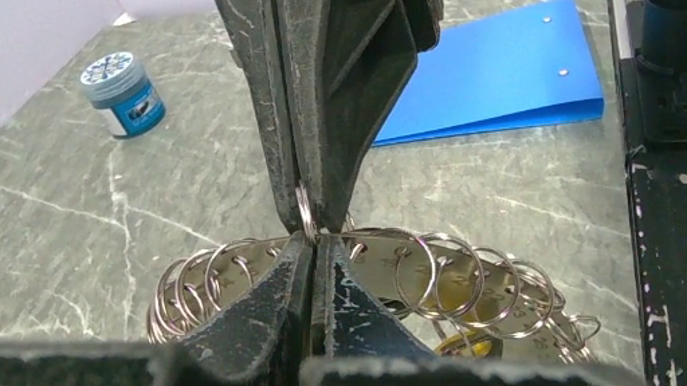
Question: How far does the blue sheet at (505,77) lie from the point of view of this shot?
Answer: The depth of the blue sheet is 0.487 m.

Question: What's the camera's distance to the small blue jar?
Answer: The distance between the lens and the small blue jar is 0.583 m.

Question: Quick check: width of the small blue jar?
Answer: Measured across, the small blue jar comes to 0.061 m.

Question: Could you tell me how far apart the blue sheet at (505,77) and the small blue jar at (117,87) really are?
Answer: Measured point to point, the blue sheet at (505,77) and the small blue jar at (117,87) are 0.376 m apart.

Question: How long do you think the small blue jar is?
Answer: Along its longest axis, the small blue jar measures 0.087 m.

